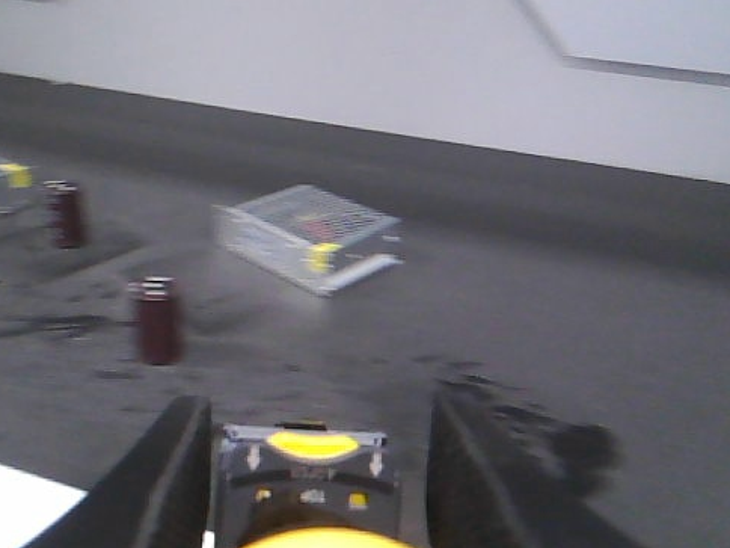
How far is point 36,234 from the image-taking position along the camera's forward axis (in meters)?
0.635

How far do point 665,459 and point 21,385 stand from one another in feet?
1.273

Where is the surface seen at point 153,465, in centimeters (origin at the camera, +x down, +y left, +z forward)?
(2.4, 2.6, 9.1)

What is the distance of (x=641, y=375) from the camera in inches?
20.95

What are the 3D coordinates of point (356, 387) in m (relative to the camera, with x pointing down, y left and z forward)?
(0.073, 0.006, 0.484)

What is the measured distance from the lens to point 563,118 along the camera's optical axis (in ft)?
3.114

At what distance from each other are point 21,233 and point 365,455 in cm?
60.1

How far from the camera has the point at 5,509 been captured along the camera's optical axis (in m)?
0.342

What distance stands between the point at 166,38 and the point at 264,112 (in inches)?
6.81

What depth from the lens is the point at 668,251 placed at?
73.4 centimetres

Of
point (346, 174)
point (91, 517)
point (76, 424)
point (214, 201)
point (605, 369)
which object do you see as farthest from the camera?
point (346, 174)

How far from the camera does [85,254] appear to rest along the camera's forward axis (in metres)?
0.613

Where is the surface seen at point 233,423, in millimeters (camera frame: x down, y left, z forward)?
(89, 78, 439)

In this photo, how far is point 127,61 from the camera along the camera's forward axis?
107.2cm

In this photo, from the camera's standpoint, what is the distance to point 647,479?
435 millimetres

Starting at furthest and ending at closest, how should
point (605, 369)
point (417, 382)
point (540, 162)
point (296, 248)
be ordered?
point (540, 162)
point (296, 248)
point (605, 369)
point (417, 382)

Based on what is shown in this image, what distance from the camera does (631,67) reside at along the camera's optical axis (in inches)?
35.32

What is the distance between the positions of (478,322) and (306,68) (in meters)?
0.557

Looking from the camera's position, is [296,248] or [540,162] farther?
[540,162]

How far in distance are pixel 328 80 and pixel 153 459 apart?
957 mm

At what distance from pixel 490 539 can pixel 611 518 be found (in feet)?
1.149

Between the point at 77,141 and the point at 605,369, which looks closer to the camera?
the point at 605,369

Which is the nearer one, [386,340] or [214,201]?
[386,340]
